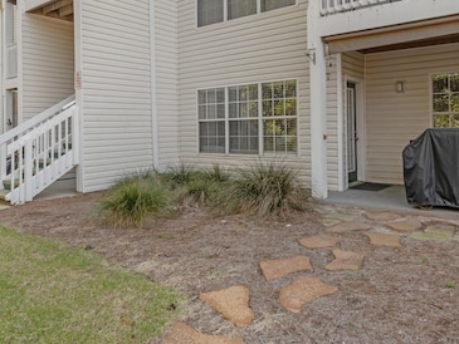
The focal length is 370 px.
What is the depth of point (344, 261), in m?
3.737
